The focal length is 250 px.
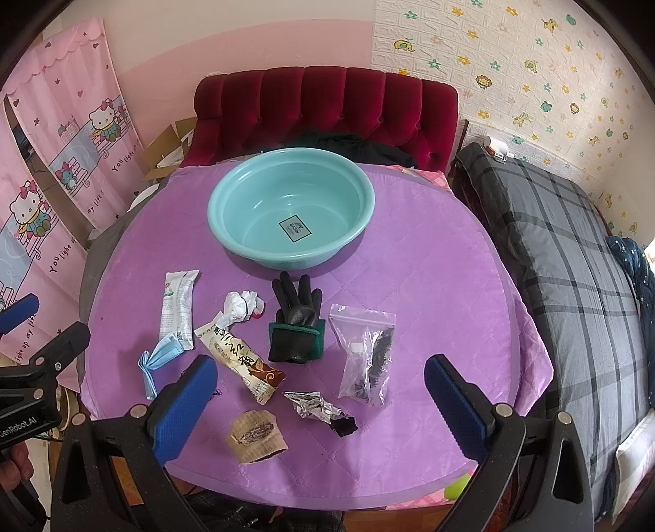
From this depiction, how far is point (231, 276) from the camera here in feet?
1.36

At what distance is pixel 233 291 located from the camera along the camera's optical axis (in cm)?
36.1

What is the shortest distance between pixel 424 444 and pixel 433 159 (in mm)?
1179

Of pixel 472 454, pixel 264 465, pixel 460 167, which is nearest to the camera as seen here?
pixel 472 454

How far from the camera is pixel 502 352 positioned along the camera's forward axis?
0.33 m

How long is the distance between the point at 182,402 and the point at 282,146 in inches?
46.98

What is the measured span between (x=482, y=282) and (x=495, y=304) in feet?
0.16

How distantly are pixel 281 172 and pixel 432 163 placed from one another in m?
0.92

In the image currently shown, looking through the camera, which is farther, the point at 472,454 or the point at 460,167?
the point at 460,167

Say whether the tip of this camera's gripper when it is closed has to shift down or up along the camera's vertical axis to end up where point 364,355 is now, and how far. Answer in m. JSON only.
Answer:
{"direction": "down", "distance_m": 0.057}

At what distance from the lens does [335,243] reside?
12.94 inches

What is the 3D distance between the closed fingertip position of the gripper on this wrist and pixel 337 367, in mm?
227

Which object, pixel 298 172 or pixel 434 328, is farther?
pixel 298 172

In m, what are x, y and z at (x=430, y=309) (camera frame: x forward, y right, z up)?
(0.375, 0.171, -0.041)

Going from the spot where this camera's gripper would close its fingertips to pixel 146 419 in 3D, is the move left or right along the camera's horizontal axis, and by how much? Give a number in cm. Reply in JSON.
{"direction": "left", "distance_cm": 6.1}

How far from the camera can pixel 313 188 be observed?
48.2 cm

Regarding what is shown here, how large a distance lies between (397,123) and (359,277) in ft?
2.97

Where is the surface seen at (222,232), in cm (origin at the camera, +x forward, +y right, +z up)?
(34.0, -14.5, 7.5)

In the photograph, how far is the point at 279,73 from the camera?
2.670 ft

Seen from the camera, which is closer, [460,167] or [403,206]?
[403,206]

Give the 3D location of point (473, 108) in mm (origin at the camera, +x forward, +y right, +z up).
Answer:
(889, 780, 911)

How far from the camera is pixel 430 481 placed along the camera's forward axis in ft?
0.82

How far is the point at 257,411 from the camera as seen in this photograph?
0.29 meters

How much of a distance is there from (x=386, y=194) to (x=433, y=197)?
11.2 centimetres

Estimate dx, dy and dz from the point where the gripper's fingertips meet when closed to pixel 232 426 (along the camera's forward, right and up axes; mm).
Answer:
(143, -118, -147)

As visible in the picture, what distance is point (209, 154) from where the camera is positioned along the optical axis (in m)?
0.97

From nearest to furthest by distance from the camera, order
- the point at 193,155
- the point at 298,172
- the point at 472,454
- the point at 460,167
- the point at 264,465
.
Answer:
the point at 472,454 < the point at 264,465 < the point at 298,172 < the point at 193,155 < the point at 460,167
